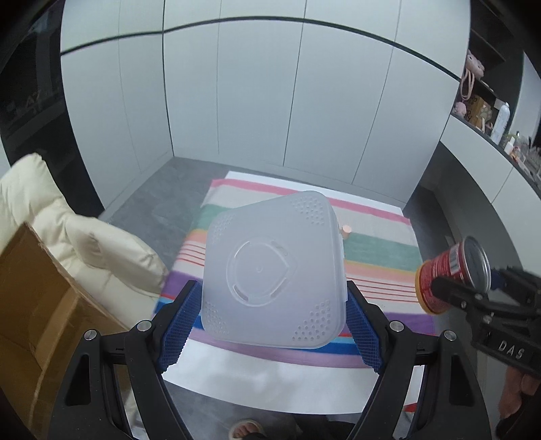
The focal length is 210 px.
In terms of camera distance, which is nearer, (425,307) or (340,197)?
(425,307)

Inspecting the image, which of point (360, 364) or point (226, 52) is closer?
point (360, 364)

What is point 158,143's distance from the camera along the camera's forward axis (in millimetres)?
1257

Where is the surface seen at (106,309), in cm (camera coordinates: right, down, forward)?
(-35.1, 17.4, 32.0)

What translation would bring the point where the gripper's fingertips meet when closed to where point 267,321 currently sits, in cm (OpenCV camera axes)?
(0.0, 1.1, -3.6)

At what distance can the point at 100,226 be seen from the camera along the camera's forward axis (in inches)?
12.48

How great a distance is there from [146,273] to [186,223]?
29.72 inches

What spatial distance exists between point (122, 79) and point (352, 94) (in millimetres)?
1266

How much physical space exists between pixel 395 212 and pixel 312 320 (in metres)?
0.578

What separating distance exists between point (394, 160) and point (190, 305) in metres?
1.323

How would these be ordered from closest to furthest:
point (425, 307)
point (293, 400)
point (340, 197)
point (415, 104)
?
1. point (425, 307)
2. point (293, 400)
3. point (340, 197)
4. point (415, 104)

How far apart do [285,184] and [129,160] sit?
1.082 m

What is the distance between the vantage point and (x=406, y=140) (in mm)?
928

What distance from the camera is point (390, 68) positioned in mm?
683

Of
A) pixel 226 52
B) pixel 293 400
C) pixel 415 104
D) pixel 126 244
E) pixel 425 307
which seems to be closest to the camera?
pixel 425 307

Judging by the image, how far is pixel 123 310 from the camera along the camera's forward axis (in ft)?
1.080

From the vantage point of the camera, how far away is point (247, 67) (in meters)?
0.896

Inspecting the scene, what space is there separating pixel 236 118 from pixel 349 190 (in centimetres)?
86.8

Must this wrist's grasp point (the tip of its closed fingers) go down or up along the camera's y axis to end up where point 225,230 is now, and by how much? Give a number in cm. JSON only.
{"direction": "up", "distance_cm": 3.4}

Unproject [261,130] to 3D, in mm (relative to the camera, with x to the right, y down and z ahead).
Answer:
(-48, -598, 1179)

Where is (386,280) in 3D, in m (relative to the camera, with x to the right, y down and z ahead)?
(0.251, 0.112, 0.382)

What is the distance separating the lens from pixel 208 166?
1410mm

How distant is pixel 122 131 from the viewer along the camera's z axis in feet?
2.921

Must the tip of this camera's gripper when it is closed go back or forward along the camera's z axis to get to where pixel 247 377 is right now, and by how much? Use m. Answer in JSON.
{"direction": "forward", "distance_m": 0.119}

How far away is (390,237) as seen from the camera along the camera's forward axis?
468 mm

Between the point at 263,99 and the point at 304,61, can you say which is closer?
the point at 304,61

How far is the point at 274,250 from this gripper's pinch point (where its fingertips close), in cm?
3.7
